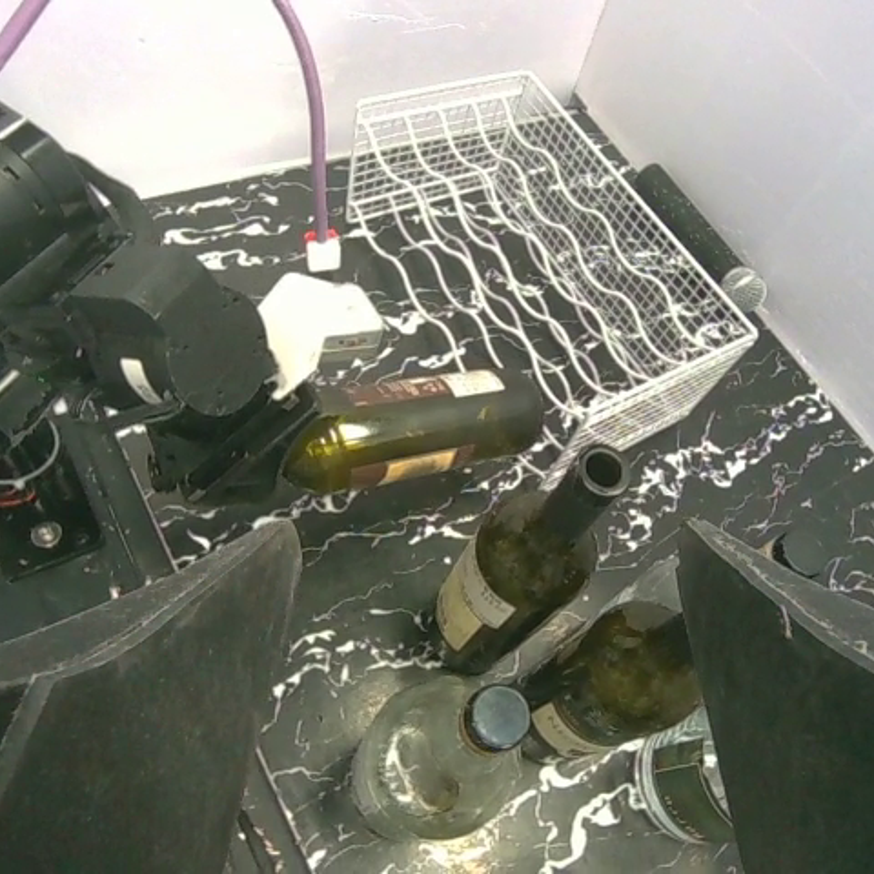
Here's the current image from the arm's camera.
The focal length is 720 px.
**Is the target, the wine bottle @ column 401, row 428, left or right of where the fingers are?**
left

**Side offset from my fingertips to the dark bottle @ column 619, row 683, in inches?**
right: 2.8 inches

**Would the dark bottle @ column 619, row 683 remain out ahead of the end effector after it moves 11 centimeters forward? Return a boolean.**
false

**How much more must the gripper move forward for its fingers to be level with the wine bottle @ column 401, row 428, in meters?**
around 0.251 meters

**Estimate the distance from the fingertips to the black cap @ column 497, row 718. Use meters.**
around 0.188 meters

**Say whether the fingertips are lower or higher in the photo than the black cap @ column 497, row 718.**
higher

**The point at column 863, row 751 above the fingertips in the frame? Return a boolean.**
false

